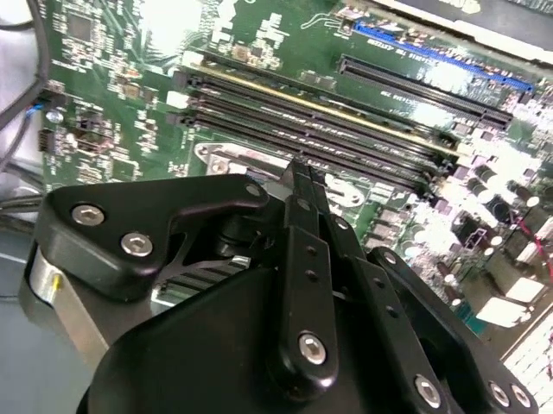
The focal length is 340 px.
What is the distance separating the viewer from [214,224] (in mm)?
104

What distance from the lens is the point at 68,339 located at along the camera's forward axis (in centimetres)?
7.5

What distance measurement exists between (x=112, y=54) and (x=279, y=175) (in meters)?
0.109

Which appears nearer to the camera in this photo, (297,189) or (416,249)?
(297,189)

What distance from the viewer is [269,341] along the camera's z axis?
6.6cm

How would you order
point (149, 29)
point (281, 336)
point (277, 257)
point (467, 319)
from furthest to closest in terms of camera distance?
point (467, 319)
point (149, 29)
point (277, 257)
point (281, 336)

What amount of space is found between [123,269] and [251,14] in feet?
0.474

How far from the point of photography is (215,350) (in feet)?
0.203

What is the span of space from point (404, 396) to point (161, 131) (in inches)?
7.02

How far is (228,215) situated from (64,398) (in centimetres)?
15.8

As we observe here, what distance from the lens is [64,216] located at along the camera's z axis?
0.069 metres

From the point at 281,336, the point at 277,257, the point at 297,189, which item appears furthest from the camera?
the point at 297,189

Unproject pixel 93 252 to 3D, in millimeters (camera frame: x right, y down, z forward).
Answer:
(-35, 9, 66)

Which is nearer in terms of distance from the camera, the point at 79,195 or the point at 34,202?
the point at 79,195

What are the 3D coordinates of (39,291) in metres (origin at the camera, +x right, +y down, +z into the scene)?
(-0.052, 0.019, 0.075)

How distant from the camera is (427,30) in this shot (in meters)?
0.100

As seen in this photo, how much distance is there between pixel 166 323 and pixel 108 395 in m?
0.015

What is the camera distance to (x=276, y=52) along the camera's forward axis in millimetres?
171

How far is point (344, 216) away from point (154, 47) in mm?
141

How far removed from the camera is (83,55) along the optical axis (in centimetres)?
18.0

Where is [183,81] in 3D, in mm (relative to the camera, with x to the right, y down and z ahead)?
(-44, -59, 163)

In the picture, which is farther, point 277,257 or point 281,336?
point 277,257

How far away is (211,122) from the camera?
187 mm
